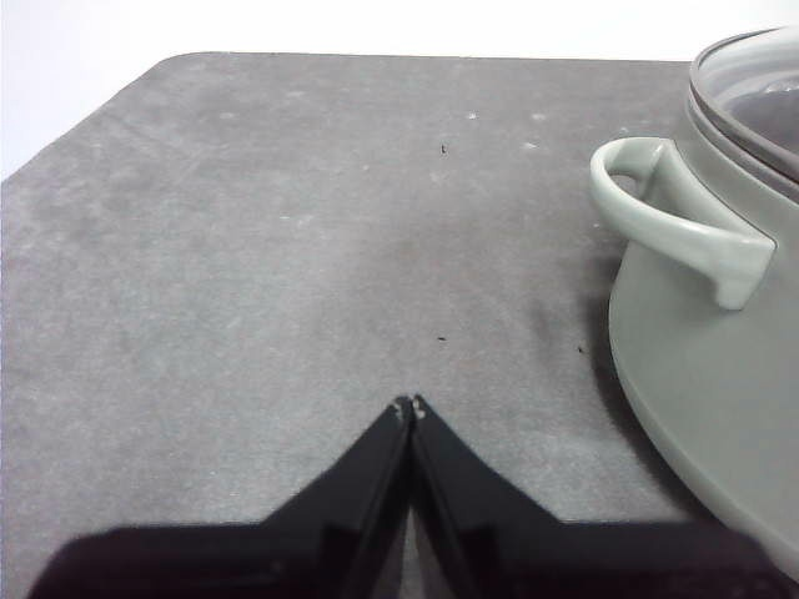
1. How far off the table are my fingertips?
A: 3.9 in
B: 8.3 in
A
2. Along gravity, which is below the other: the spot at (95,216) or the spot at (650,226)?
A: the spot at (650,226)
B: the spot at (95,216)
B
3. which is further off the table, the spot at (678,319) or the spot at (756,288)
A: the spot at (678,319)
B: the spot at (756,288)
B
